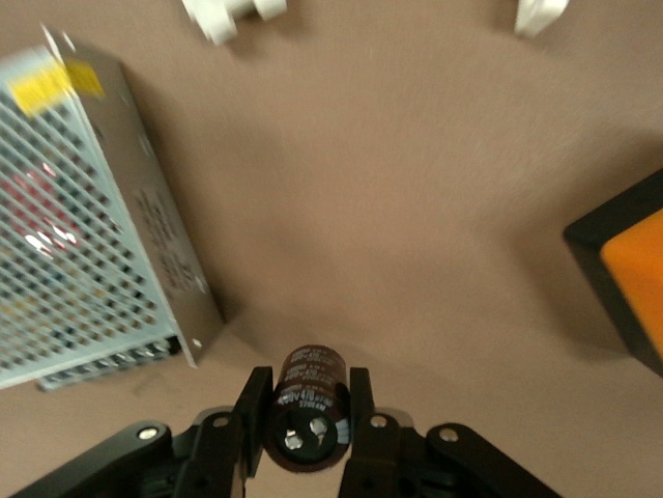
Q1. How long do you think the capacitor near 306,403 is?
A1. 4.3cm

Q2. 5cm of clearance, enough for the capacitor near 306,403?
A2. yes

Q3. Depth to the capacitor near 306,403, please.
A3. 12.6cm

